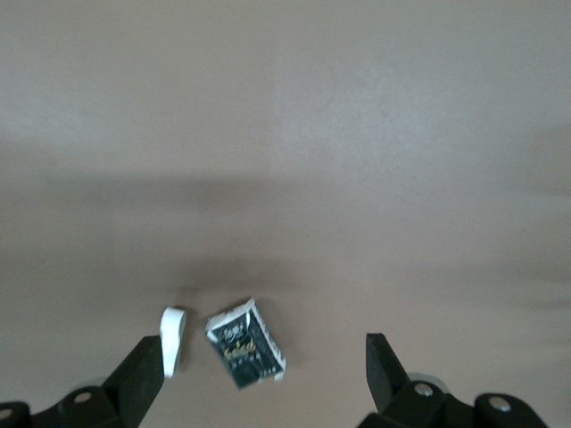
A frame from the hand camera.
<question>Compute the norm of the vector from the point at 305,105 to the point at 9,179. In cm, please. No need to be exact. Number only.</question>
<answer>29</answer>
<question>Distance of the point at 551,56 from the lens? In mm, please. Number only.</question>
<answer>299</answer>
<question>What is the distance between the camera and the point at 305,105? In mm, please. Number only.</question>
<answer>312</answer>
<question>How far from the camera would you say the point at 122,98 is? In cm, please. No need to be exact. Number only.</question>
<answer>32</answer>
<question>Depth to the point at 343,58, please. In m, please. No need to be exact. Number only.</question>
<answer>0.30</answer>
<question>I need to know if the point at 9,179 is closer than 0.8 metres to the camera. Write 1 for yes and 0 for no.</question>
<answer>1</answer>
